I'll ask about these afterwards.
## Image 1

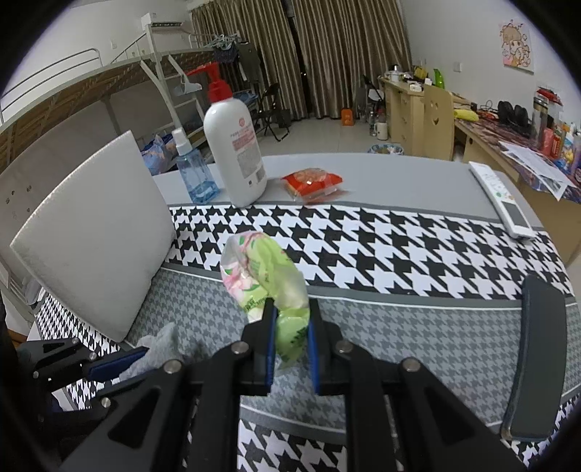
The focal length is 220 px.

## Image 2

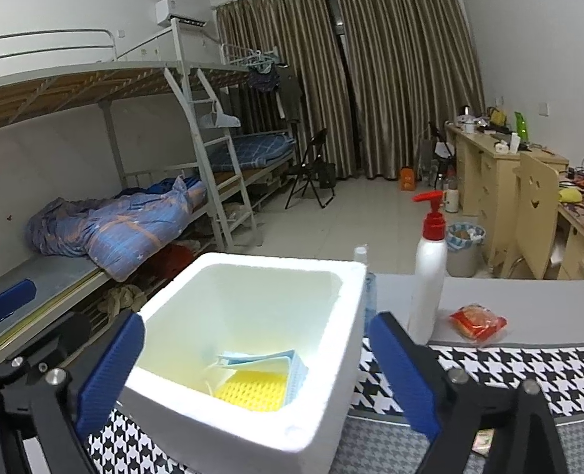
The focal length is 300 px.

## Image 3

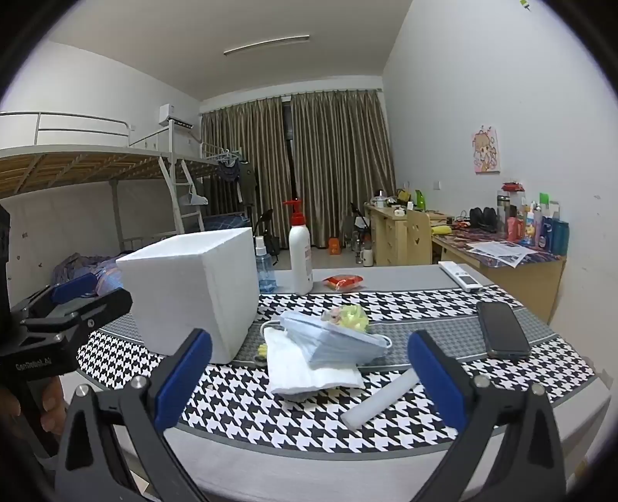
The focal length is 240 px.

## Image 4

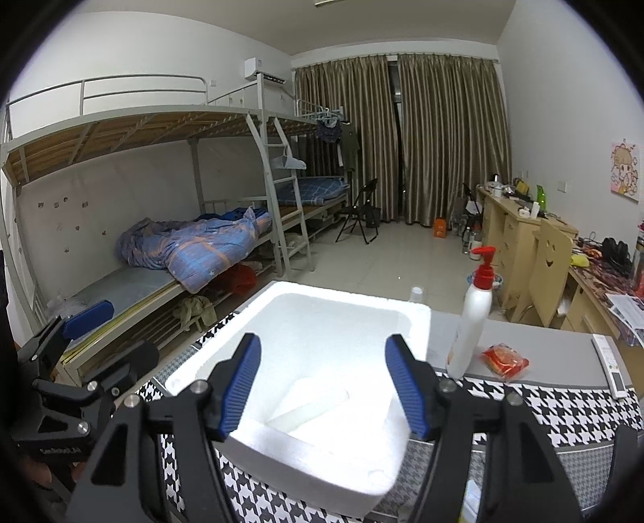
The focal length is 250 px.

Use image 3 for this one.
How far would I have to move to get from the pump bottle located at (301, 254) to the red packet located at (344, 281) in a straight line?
4.3 inches.
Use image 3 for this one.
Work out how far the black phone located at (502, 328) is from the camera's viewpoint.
10.4 inches.
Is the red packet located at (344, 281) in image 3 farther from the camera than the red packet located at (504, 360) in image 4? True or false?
True.
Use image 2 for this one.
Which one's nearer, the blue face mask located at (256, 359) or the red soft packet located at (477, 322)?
The blue face mask.
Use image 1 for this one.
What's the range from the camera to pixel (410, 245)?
8.1 inches.
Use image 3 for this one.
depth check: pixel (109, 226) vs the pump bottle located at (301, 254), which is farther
Pixel (109, 226).
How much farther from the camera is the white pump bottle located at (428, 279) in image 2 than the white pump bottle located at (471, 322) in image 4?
1.6 inches.
